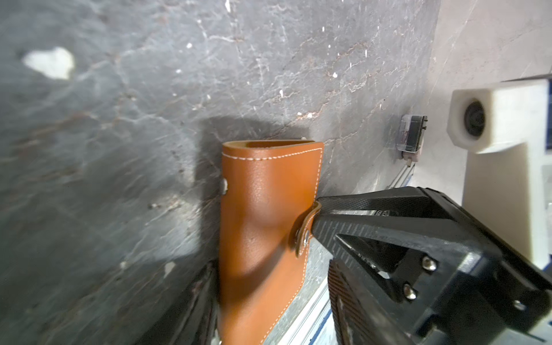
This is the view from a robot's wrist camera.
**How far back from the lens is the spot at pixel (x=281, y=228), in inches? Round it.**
Approximately 4 in.

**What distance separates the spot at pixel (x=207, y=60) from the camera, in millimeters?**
The camera is 75 mm from the spot at pixel (x=207, y=60).

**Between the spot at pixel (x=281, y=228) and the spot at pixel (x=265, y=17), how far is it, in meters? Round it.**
The distance is about 0.10 m.

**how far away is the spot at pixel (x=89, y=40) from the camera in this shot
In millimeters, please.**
51 mm or so.

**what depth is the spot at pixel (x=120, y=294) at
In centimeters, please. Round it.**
Around 7 cm.

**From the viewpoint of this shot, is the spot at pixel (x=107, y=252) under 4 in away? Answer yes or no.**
yes

